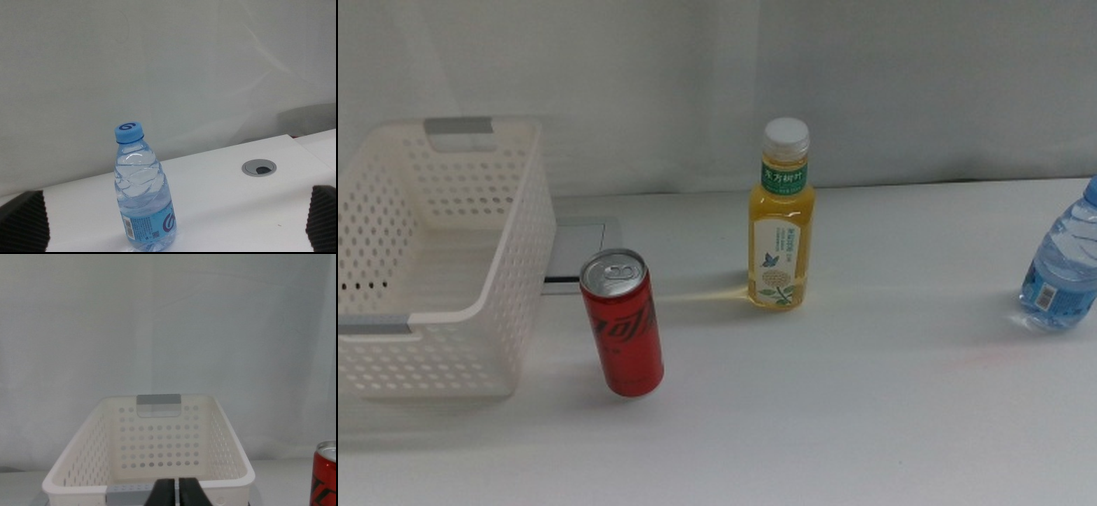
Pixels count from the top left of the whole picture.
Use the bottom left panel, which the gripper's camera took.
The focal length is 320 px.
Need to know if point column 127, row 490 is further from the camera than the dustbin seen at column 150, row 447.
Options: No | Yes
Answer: No
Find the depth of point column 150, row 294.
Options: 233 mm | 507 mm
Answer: 507 mm
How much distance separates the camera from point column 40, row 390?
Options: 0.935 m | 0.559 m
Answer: 0.559 m
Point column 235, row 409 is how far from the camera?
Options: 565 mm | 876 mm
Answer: 565 mm
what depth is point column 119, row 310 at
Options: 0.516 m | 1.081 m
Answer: 0.516 m
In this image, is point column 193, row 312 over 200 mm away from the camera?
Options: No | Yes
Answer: Yes
